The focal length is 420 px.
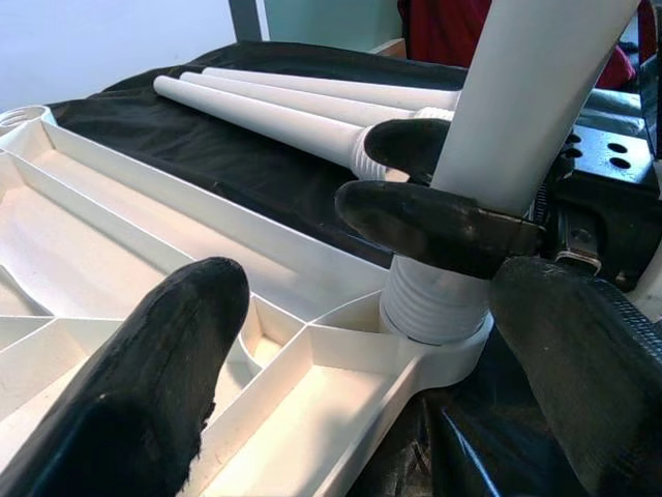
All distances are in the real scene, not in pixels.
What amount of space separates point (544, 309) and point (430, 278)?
84mm

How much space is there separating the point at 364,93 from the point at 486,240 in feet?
1.065

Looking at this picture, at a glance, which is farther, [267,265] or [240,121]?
[240,121]

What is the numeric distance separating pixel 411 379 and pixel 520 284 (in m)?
0.105

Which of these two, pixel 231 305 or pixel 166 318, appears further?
pixel 231 305

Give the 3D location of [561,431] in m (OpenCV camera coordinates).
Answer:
(0.040, 0.033, 0.075)

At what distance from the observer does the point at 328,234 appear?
0.273 metres

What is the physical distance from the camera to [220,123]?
43.7 cm

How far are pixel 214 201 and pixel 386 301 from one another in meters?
0.147

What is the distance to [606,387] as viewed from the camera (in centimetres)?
6.3

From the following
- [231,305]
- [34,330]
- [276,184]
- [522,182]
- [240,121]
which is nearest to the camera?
[231,305]

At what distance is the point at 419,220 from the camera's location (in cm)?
13.3

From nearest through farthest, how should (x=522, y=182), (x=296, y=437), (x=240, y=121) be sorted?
(x=522, y=182) → (x=296, y=437) → (x=240, y=121)

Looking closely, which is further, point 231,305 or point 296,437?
point 296,437

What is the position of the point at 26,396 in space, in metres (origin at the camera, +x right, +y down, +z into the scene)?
(-0.151, 0.071, 0.200)

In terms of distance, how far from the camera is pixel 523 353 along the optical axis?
88mm

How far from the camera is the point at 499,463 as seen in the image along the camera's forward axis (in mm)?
160

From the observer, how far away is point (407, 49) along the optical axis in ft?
4.033

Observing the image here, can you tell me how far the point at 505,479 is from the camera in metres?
0.153

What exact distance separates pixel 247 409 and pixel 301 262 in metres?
0.097

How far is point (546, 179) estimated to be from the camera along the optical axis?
0.449 ft

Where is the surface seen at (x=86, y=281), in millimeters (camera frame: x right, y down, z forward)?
(-154, 20, 252)

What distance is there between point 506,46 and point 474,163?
0.034 metres
